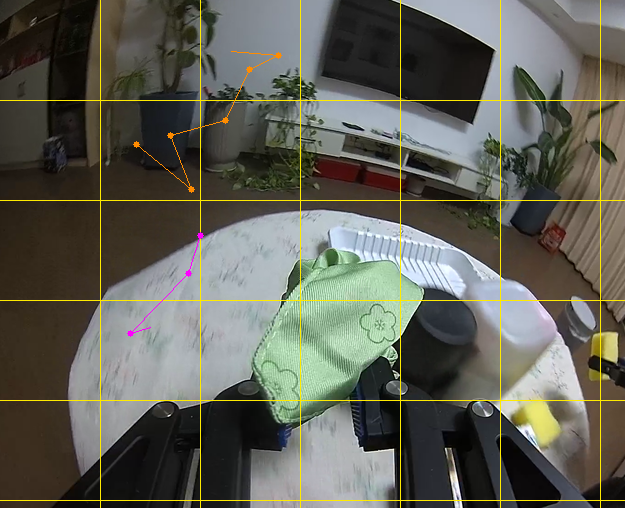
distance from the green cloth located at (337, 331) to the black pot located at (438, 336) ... 12.6 cm
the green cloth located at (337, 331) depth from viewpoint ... 9.0 cm
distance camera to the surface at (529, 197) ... 203.1 cm
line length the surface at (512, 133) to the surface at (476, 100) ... 56.2 cm
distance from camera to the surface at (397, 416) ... 6.7 cm
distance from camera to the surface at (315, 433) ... 21.0 cm
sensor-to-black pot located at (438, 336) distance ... 18.1 cm
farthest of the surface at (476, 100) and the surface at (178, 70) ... the surface at (476, 100)
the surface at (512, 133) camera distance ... 199.8 cm
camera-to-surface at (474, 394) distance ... 21.8 cm
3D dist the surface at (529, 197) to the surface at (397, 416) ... 285.0 cm
